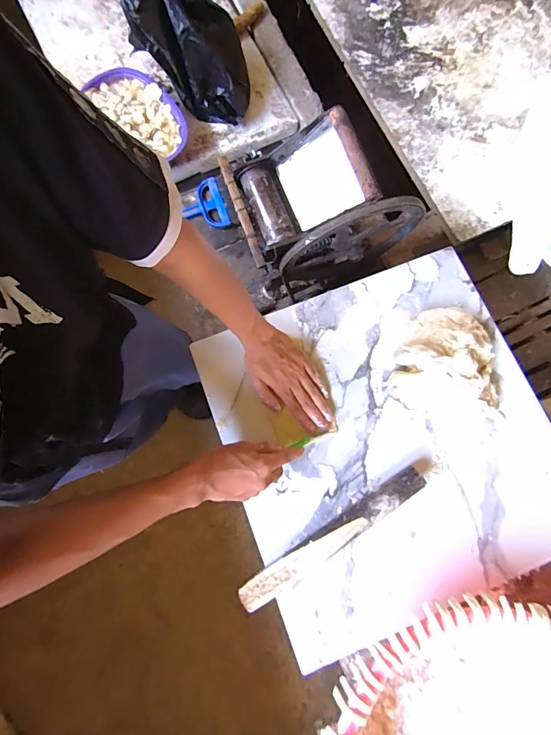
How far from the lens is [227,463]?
1.664 ft

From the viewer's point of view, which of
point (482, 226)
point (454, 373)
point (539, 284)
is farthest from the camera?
point (539, 284)

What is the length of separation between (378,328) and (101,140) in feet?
1.642

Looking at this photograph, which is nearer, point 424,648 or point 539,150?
point 424,648

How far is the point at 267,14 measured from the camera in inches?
35.79

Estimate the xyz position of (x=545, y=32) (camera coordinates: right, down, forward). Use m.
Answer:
(0.734, -0.926, 0.940)

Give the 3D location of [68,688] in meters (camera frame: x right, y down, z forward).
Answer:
(-0.695, 1.037, 1.345)

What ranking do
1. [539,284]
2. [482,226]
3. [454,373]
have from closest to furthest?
[454,373]
[482,226]
[539,284]

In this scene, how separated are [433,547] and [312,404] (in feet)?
0.885

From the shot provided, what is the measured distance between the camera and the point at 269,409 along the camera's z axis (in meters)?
0.597

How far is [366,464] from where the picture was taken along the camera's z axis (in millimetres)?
610

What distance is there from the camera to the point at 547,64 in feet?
3.055

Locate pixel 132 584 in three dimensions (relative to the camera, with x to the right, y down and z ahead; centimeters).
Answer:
(-51.8, 74.9, 141.1)

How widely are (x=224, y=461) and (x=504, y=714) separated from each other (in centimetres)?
49.7

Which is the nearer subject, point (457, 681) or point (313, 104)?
point (457, 681)

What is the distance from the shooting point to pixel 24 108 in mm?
171

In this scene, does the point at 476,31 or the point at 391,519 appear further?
the point at 476,31

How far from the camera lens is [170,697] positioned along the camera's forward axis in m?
1.372

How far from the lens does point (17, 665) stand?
4.367ft

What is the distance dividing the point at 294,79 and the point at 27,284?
101.6cm

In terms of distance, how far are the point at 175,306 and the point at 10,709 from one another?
144.1 cm

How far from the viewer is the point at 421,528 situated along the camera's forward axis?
0.605 m

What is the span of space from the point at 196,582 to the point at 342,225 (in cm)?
135.3
